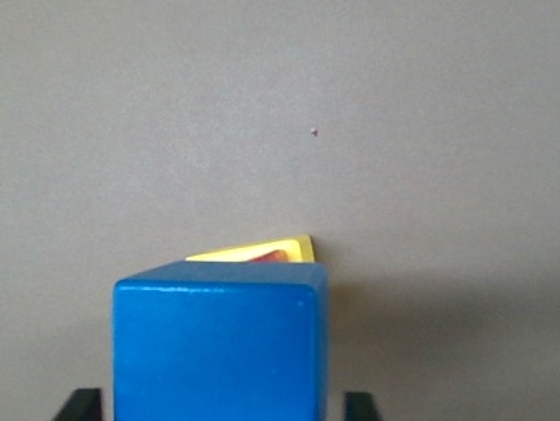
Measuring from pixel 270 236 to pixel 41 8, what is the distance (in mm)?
170

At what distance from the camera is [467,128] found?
0.271 meters

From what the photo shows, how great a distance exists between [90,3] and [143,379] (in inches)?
9.02

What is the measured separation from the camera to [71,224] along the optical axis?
0.977ft

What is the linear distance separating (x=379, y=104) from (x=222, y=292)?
172mm

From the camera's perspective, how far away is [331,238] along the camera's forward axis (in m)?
0.279

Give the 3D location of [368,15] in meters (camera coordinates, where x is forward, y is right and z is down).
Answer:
(0.277, 0.042, -0.093)

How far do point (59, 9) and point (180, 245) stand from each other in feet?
0.457

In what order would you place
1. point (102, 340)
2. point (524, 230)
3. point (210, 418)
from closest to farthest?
point (210, 418) < point (524, 230) < point (102, 340)

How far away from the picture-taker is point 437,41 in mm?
272

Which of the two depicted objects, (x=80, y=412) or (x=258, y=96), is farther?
(x=258, y=96)

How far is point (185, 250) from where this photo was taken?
0.948 feet

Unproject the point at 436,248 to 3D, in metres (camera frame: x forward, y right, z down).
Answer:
(0.272, 0.073, 0.018)

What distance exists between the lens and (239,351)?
129mm

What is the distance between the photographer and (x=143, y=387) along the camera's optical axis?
0.434ft

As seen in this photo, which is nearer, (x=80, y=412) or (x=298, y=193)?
(x=80, y=412)

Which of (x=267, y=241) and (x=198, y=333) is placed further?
(x=267, y=241)

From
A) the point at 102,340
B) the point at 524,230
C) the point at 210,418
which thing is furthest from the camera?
the point at 102,340

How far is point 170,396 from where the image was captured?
0.132 metres

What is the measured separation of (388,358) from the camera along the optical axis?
275 millimetres

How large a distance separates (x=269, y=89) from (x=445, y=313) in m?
0.135

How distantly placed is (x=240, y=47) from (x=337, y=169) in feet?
0.251

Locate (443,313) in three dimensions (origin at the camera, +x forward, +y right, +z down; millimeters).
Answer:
(272, 76, 48)
